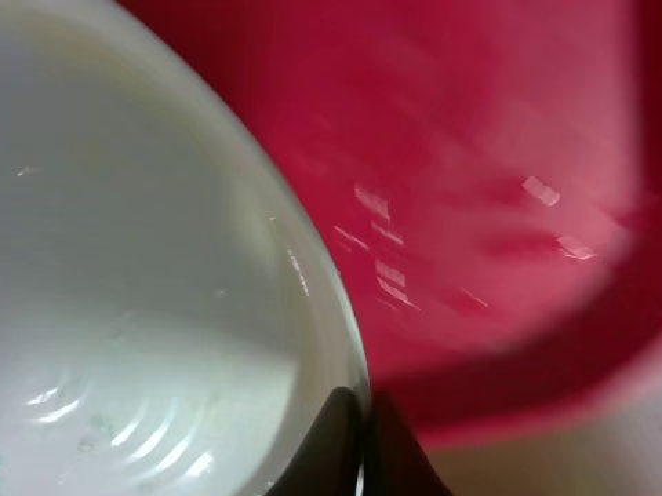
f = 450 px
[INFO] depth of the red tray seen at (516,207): 9.7 centimetres
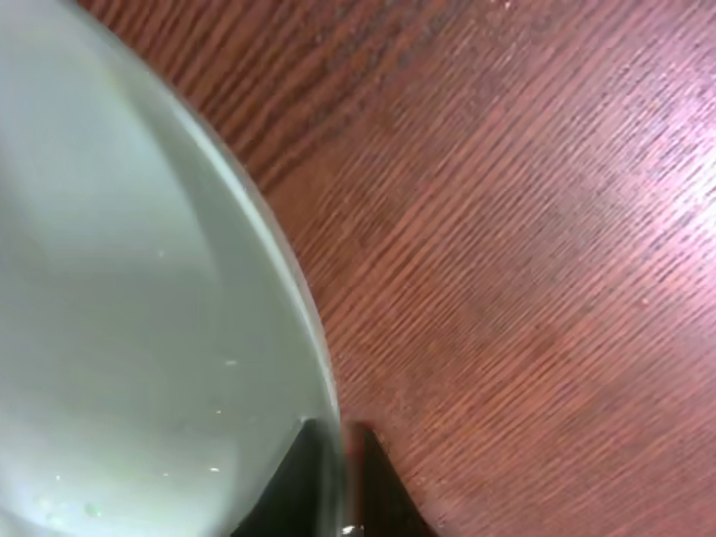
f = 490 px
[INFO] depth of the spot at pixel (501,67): 10.9 centimetres
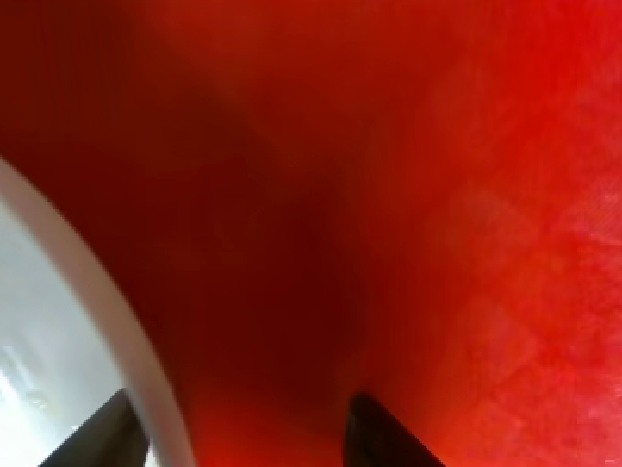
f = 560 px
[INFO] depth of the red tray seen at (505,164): 8.3 centimetres
